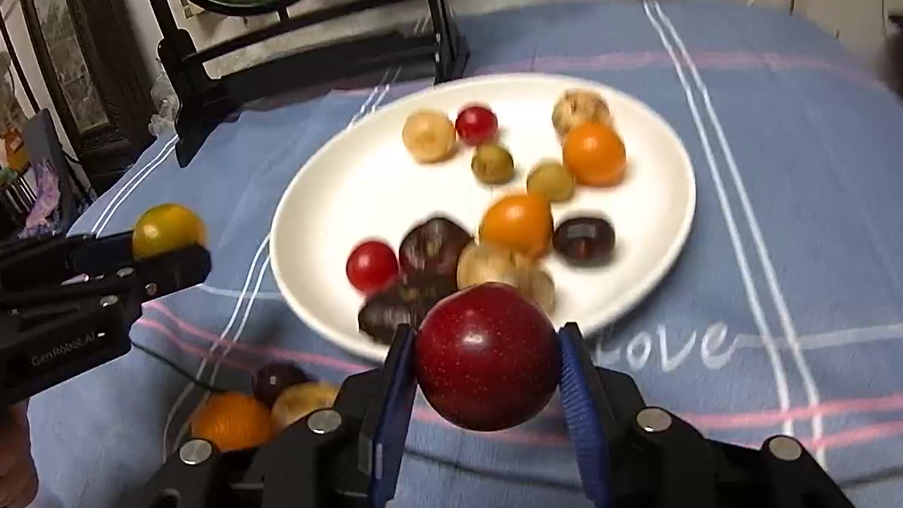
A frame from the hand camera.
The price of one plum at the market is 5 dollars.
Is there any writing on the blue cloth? Yes, there is.
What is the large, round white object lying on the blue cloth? It is a white plate holding assorted fruits.
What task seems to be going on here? Moving fruit with grippers
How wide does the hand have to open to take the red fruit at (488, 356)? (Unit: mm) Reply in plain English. That'd be about 37mm.
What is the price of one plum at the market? 5 dollars
